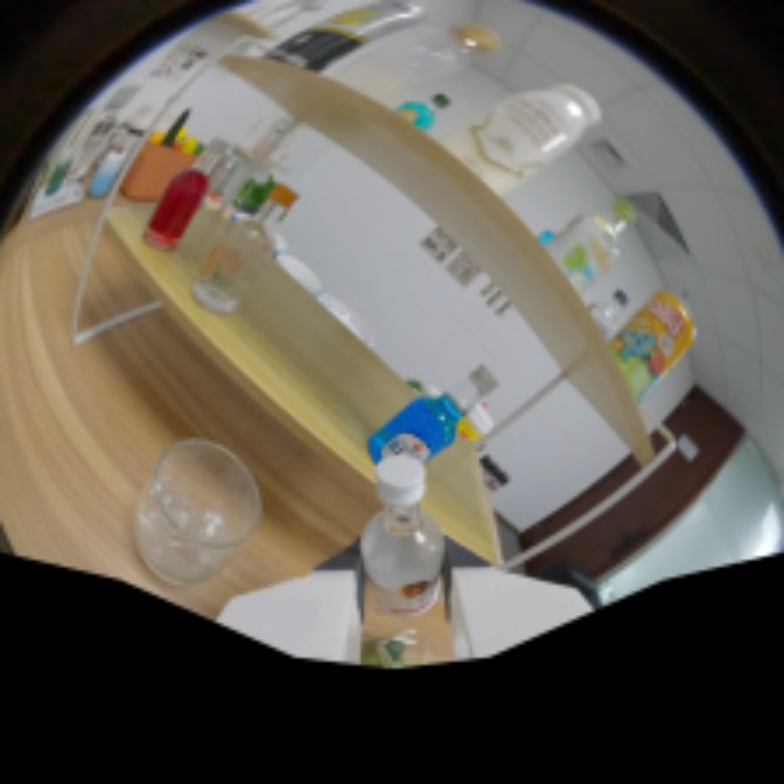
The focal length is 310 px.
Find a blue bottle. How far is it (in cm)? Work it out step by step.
Location: (421, 428)
Edges: (410, 403), (444, 448)
Span in the image = sqrt((444 - 410)^2 + (448 - 403)^2) = 56 px
Physical span ≈ 3.8 cm
Depth = focal length * physical span / span in the image = 310 * 3.8 / 56 = 21.0 cm
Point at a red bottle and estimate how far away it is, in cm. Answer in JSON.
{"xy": [187, 190], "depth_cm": 14.2}
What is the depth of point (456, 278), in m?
1.818
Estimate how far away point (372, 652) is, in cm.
21.0
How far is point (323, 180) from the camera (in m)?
1.599
